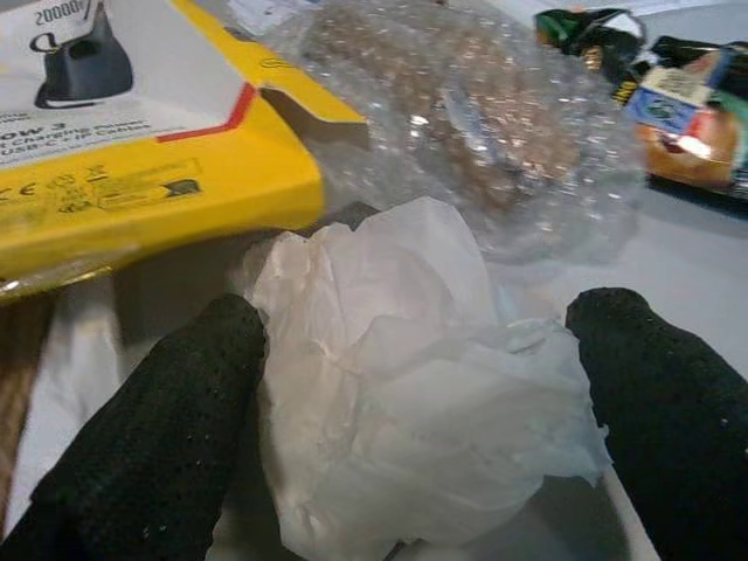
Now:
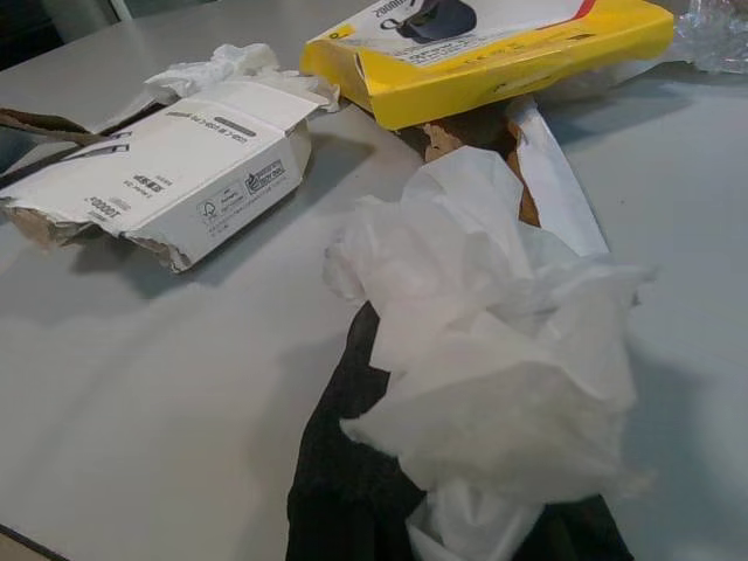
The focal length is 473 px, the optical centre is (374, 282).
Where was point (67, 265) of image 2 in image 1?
out of view
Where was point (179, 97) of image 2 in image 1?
out of view
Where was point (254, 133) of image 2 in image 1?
out of view
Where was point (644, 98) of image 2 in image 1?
hidden
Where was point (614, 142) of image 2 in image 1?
hidden
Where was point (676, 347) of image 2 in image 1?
out of view
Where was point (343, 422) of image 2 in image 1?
on the gripper
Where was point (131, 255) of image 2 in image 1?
out of view
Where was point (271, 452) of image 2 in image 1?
out of view
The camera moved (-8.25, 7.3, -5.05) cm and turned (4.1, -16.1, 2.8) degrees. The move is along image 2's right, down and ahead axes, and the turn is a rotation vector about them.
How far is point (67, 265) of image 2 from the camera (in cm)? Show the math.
Same point in image 1: out of view, so can't triangulate
Estimated depth ≈ 18.6 cm
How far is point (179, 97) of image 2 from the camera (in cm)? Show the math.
Same point in image 1: out of view, so can't triangulate
Estimated depth ≈ 25.9 cm
